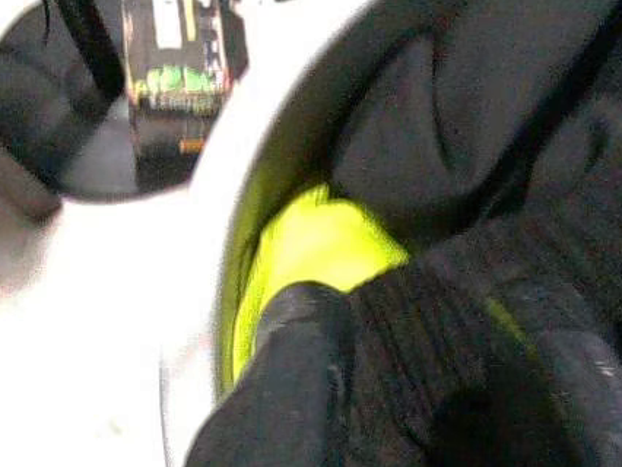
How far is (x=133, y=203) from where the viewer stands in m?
0.773

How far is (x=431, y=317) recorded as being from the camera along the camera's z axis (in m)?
0.120

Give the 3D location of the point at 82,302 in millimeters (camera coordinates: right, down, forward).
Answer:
(-272, 85, 738)

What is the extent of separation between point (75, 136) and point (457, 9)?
26.13 inches

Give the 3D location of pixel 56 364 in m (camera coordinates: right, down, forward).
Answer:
(-0.296, 0.155, 0.717)

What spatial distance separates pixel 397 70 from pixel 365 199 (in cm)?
4.3

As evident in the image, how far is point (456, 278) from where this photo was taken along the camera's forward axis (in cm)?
12.5

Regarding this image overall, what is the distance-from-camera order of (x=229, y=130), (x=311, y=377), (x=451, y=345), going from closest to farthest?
(x=311, y=377) < (x=451, y=345) < (x=229, y=130)

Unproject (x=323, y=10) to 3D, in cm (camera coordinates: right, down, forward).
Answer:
(0.4, -6.1, 16.7)

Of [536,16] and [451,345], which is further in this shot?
[536,16]

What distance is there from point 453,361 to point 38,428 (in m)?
0.703

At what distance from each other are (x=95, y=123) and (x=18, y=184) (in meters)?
0.131

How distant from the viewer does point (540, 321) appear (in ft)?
0.252

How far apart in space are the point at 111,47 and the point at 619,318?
68.5cm

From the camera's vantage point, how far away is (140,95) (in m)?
0.638

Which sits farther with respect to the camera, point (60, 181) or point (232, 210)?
point (60, 181)

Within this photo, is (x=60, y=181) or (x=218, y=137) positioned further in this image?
(x=60, y=181)

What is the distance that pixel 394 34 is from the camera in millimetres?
183

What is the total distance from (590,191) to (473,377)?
0.072 m

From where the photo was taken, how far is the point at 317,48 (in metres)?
0.162

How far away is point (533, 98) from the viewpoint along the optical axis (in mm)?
170

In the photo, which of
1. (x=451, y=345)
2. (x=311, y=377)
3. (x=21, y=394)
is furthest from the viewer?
(x=21, y=394)

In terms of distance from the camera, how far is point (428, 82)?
0.584 ft
